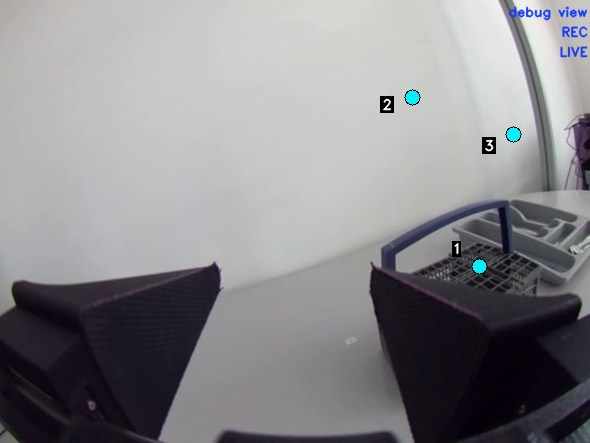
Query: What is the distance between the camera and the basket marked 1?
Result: 33.6 cm.
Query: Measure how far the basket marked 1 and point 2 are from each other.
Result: 68.7 cm.
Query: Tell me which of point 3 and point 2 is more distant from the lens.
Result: Point 3.
